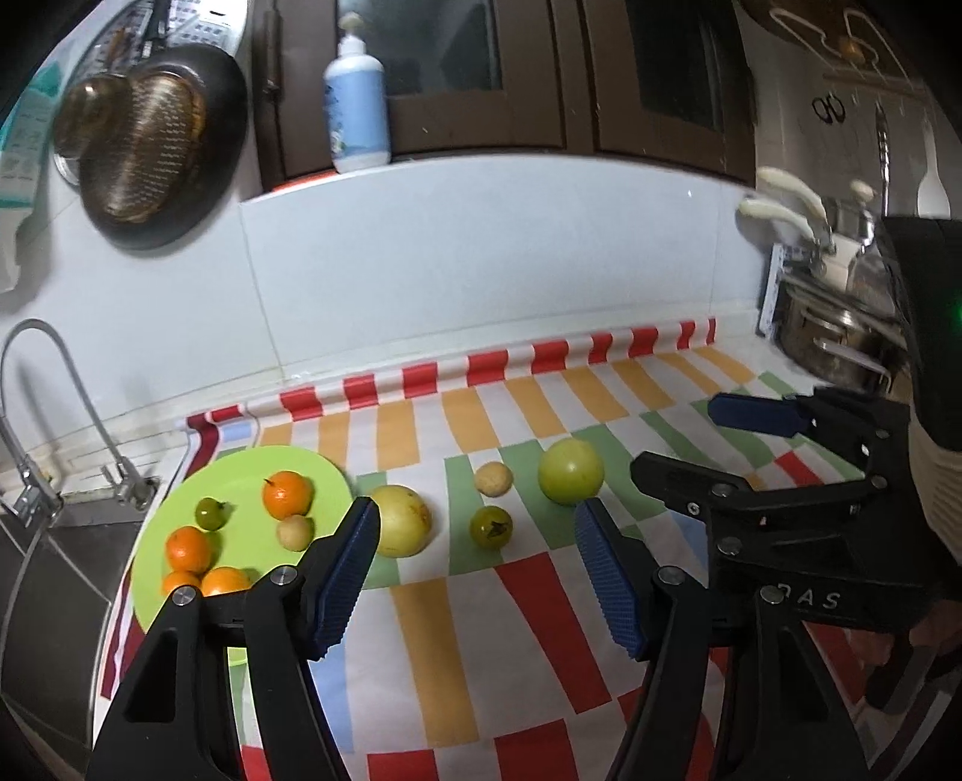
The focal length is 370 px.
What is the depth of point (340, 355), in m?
0.387
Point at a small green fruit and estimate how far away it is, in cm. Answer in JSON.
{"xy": [210, 513], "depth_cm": 24.3}
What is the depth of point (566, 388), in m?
0.401
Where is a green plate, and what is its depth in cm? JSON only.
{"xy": [240, 462], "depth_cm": 30.7}
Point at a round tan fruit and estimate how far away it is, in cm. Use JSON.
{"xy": [493, 479], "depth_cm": 27.2}
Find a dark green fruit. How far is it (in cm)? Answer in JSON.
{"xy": [490, 527], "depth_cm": 23.0}
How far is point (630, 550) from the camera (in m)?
0.085
